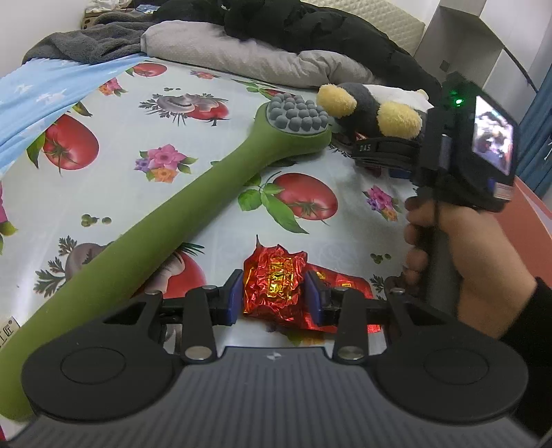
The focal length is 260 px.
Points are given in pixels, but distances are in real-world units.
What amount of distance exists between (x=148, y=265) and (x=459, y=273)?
0.20 metres

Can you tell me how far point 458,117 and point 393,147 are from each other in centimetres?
7.4

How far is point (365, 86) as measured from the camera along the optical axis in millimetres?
352

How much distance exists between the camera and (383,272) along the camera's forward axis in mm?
220

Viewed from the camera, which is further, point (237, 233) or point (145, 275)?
point (237, 233)

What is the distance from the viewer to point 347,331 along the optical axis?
69 millimetres

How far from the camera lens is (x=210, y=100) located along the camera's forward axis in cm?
34.4

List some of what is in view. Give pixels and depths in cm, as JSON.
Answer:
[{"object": "bed", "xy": [224, 198], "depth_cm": 21.0}, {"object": "crinkled red foil packet", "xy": [274, 284], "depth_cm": 14.4}, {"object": "grey pillow", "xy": [241, 51], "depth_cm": 45.8}, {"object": "long green massage hammer", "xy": [165, 220], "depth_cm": 16.1}]

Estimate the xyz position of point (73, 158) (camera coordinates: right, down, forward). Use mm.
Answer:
(-190, -55, 183)

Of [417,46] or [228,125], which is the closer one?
[228,125]

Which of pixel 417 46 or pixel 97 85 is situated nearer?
pixel 97 85

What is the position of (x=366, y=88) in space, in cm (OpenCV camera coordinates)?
(14.0, -19.9, 34.7)

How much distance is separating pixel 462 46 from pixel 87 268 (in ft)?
8.37

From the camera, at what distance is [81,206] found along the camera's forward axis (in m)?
0.17

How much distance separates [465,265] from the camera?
12.4 cm

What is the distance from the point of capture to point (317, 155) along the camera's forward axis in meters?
0.33

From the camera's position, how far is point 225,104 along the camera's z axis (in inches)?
13.67

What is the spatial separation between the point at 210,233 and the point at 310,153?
173 millimetres
